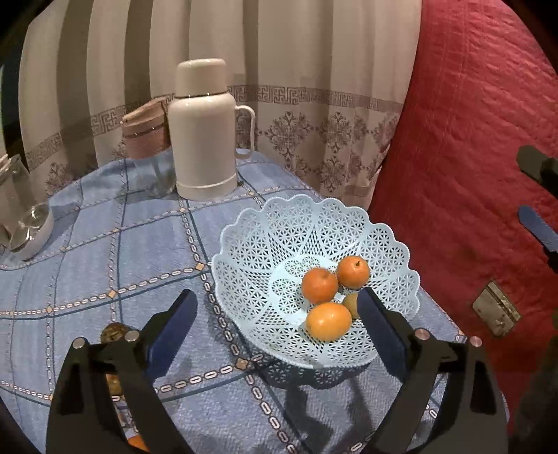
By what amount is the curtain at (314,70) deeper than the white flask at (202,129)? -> 23.8 cm
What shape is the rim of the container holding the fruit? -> It is round with a wavy, scalloped edge.
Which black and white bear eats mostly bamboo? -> The giant panda
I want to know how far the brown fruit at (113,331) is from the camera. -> 15.2 cm
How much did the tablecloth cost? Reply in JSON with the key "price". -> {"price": "can't tell from the photo"}
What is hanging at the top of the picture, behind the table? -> It is a patterned curtain.
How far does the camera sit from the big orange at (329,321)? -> 17.7 cm
